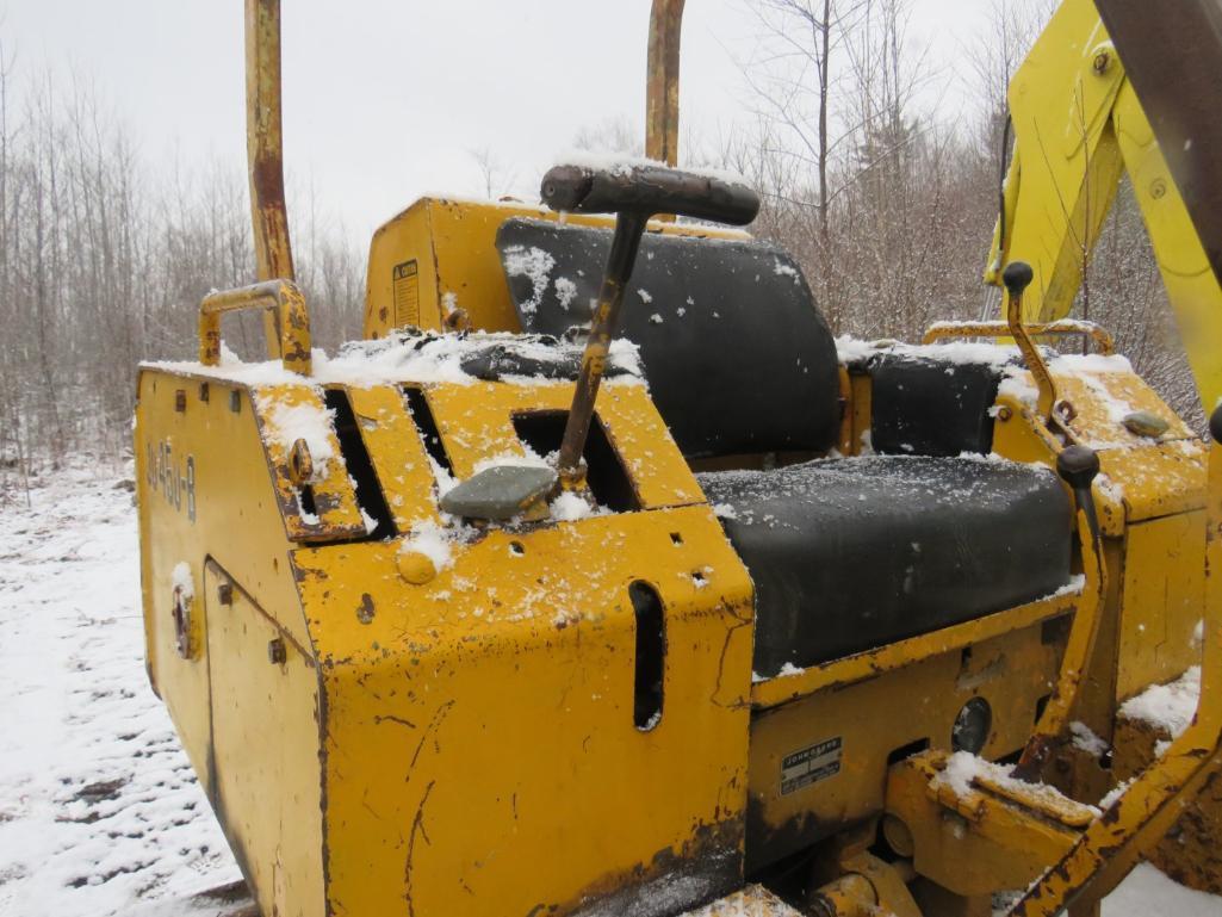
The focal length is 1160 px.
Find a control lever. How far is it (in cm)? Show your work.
Position in the image: (626, 242)
Endpoints: (559, 479), (661, 166)
Size in pixels = sqrt((661 - 559)**2 + (479 - 166)**2) = 329 px
True size ~ 34.0 cm
Distance from the camera = focal length * true size / size in pixels = 1160 * 34.0 / 329 = 119.9 cm
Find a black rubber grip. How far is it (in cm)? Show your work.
Position in the image: (649, 192)
Endpoints: (544, 185), (760, 202)
Size in pixels = sqrt((760 - 544)**2 + (202 - 185)**2) = 217 px
True size ~ 21.7 cm
Distance from the camera = focal length * true size / size in pixels = 1160 * 21.7 / 217 = 116.0 cm
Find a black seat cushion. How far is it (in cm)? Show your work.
Position in the image: (889, 547)
Endpoints: (746, 563), (1069, 530)
Size in pixels = sqrt((1069 - 746)**2 + (563 - 530)**2) = 325 px
True size ~ 42.6 cm
Distance from the camera = focal length * true size / size in pixels = 1160 * 42.6 / 325 = 152.0 cm
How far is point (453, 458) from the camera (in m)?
1.310
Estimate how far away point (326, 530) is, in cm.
119.3
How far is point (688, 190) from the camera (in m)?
1.199
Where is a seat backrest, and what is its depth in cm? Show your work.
Position in the image: (694, 332)
Endpoints: (501, 229), (838, 407)
Size in pixels = sqrt((838 - 501)**2 + (407 - 229)**2) = 381 px
True size ~ 66.8 cm
Distance from the camera = focal length * true size / size in pixels = 1160 * 66.8 / 381 = 203.4 cm
